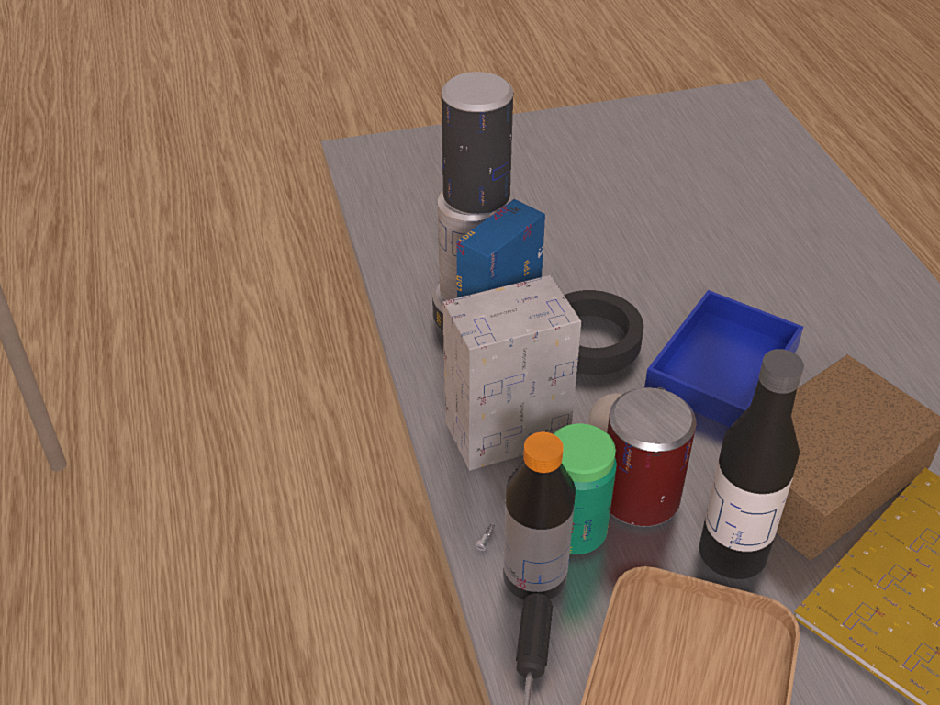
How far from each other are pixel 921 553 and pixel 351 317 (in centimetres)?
143.0

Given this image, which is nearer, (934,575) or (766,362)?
(766,362)

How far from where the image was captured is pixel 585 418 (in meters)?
1.117

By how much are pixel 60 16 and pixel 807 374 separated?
266.3cm

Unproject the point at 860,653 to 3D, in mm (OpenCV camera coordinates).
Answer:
(316, 243, 916)

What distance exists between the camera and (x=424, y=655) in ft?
5.568

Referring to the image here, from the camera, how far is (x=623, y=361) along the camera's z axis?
115.9 centimetres

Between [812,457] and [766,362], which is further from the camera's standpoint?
[812,457]

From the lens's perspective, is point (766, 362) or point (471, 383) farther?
point (471, 383)

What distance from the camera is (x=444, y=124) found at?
1.043 m

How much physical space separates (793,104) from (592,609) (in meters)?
2.166

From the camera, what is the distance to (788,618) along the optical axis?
0.931m

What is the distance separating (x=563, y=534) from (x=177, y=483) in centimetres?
118.2

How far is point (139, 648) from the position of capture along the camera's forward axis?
67.15 inches

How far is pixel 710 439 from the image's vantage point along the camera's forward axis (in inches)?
43.18

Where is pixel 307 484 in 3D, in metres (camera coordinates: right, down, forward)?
(-0.278, 0.225, 1.938)

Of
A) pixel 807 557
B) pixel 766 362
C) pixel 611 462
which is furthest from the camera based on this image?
pixel 807 557

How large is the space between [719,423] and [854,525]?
0.532ft

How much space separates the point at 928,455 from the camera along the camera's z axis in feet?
3.428

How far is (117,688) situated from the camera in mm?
1658

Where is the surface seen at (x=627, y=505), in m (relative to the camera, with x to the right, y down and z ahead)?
(0.139, 0.135, 1.001)

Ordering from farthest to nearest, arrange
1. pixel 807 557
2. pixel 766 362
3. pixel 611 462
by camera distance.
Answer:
pixel 807 557, pixel 611 462, pixel 766 362

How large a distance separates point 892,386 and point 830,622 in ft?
0.812
